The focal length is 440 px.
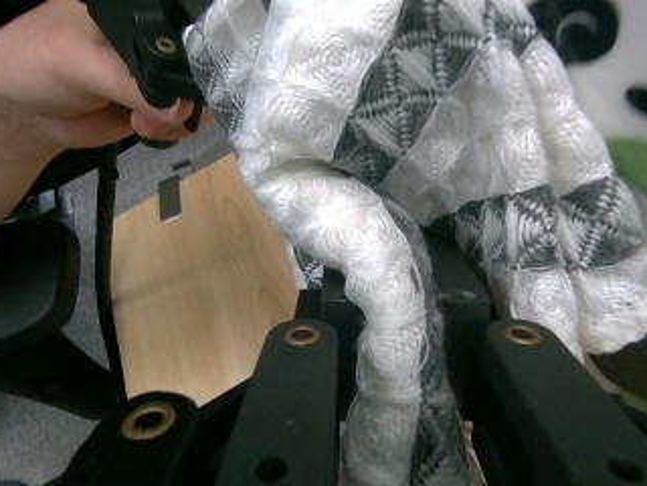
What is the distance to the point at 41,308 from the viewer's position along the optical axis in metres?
0.269

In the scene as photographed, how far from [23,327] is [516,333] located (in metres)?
0.285

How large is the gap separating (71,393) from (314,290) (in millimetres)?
403

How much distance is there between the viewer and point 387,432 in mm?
70

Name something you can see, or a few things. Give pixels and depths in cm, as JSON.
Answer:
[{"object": "white-and-grey checked cloth", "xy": [447, 160], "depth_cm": 7.8}]

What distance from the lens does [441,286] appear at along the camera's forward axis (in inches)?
3.15

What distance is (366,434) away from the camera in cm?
7.1

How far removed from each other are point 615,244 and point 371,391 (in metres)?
0.051

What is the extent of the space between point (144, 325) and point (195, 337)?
0.050 metres

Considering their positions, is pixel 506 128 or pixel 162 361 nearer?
pixel 506 128

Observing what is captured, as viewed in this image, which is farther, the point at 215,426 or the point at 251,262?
the point at 251,262

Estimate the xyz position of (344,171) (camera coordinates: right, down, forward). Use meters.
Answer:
(0.004, -0.013, 0.080)

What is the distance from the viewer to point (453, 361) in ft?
0.256

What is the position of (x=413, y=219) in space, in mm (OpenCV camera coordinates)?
(18, -5, 87)

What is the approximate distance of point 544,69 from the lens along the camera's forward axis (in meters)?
0.075

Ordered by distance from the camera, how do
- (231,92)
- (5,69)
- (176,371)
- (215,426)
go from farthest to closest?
1. (176,371)
2. (5,69)
3. (231,92)
4. (215,426)

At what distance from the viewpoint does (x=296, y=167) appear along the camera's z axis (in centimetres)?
7.8

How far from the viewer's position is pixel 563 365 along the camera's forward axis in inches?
2.45
